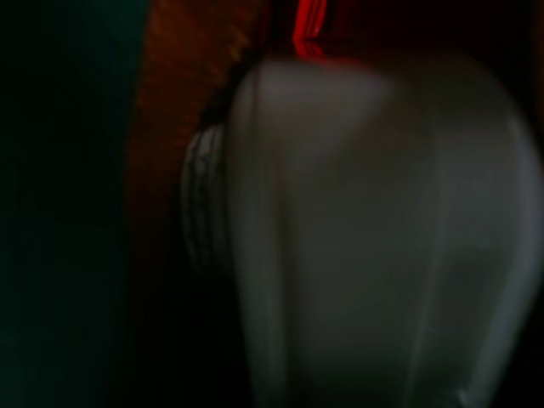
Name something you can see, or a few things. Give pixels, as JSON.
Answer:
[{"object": "white box", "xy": [374, 238]}]

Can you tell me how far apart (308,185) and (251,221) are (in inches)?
0.46

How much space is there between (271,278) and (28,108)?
57 millimetres

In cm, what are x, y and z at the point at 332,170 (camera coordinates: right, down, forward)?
(1.1, -0.6, 5.9)

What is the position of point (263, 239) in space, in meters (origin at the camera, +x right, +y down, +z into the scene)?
(-0.001, 0.006, 0.058)

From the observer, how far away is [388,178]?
2.30 inches

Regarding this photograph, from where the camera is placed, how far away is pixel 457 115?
6.2 centimetres

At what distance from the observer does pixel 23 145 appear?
0.210 ft

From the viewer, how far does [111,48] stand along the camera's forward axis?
49 millimetres

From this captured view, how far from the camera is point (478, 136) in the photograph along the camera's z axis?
6.1 centimetres

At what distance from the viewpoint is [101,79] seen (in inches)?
1.95

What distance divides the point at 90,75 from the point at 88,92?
1.1 centimetres

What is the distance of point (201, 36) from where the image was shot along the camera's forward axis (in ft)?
0.194

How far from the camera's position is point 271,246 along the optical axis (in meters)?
0.058
